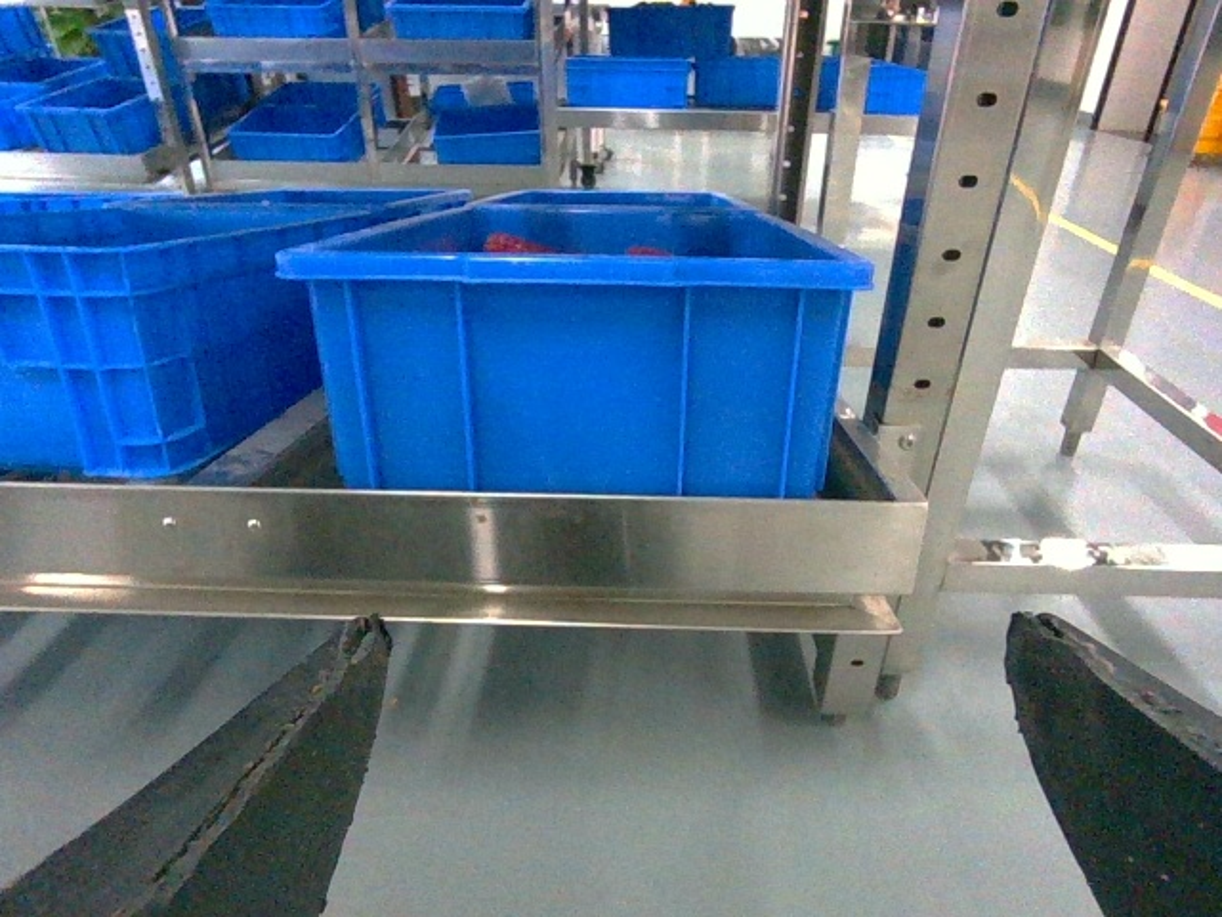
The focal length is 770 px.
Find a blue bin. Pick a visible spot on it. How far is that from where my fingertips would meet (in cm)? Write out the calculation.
Where the fingertips would meet: pixel (691, 649), depth ≈ 10.1 cm
Blue bin: pixel (592, 367), depth ≈ 46.9 cm
Forward = object depth - fingertip depth = 46.9 - 10.1 = 36.8 cm
Right of the fingertips ≈ -2.7 cm
Down from the fingertips ≈ -8.9 cm
Total distance = √(forward² + right² + down²) = √(36.8² + (-2.7)² + (-8.9)²) = 38.0 cm
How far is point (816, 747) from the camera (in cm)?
77.6
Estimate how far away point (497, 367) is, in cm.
47.1
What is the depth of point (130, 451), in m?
0.539
